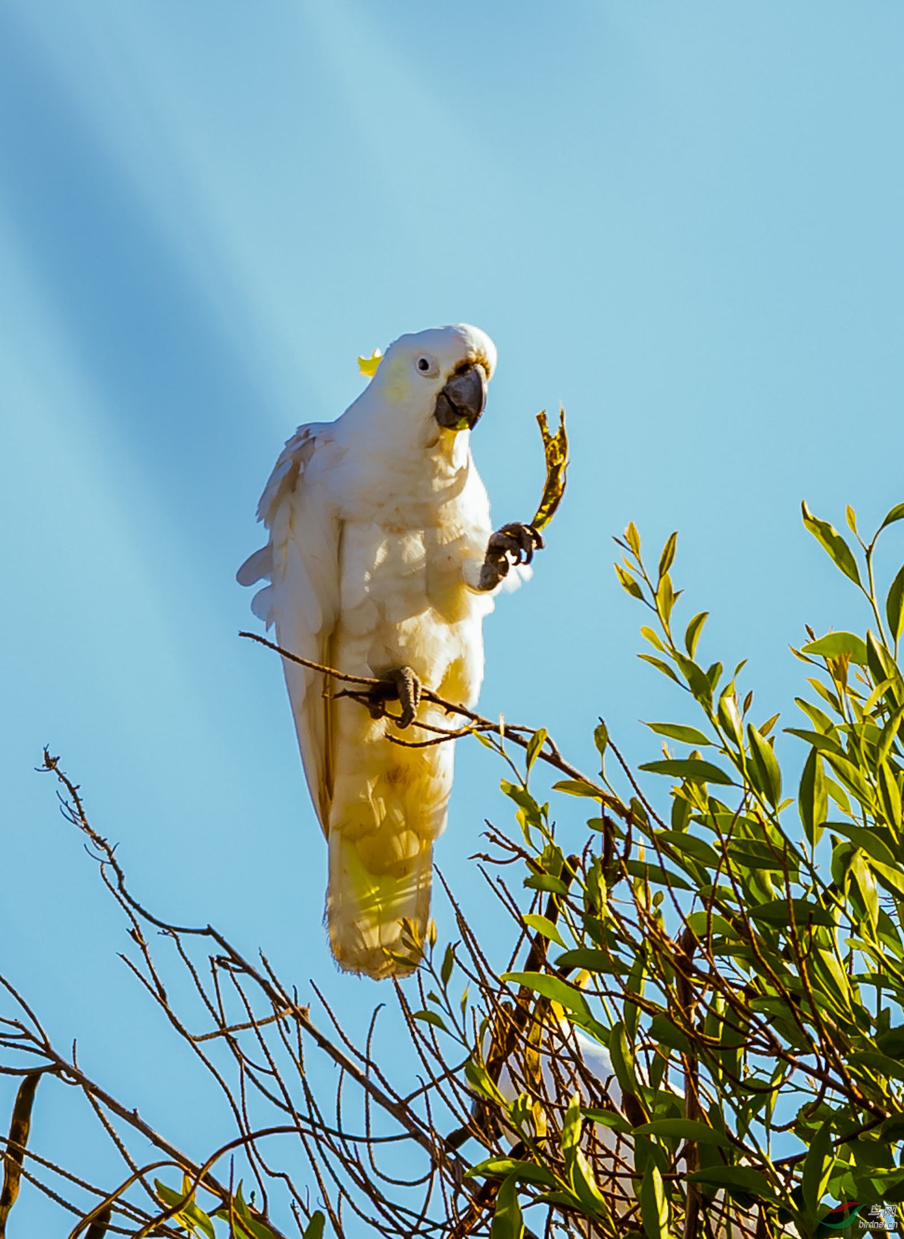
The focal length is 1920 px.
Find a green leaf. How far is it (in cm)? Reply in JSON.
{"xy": [812, 798], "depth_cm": 136.9}
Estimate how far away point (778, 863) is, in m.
1.374
